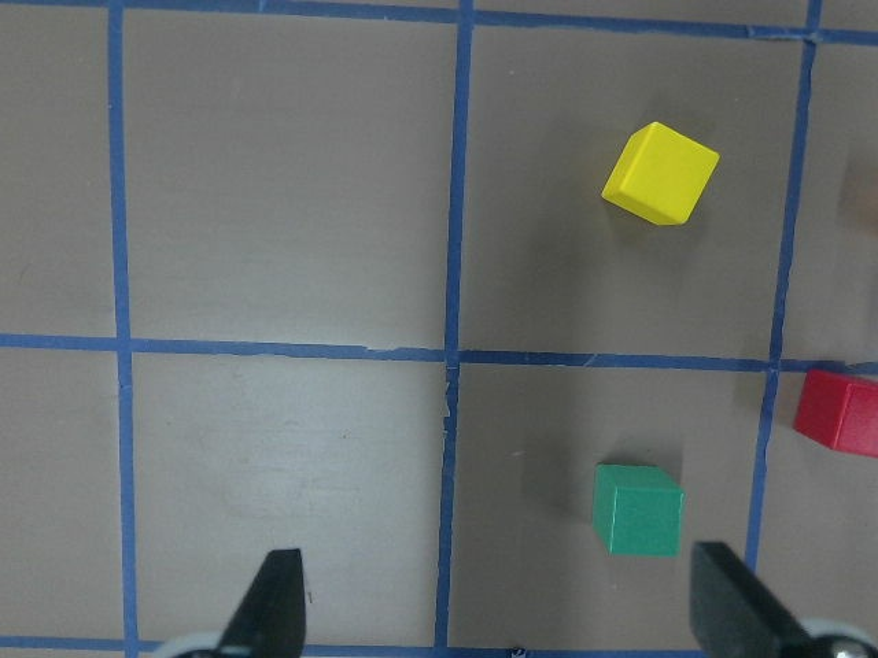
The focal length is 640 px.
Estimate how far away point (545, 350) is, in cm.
47.4
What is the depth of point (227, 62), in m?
0.44
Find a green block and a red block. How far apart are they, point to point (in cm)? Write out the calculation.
Green block: pixel (638, 501), depth ≈ 43.9 cm
Red block: pixel (837, 417), depth ≈ 44.0 cm
Gap across the image ≈ 15.0 cm
Depth gap = 44.0 - 43.9 = 0.1 cm
Total distance = √(gap across the image² + depth gap²) = √(15.0² + 0.1²) = 15.0 cm
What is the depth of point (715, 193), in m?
0.46
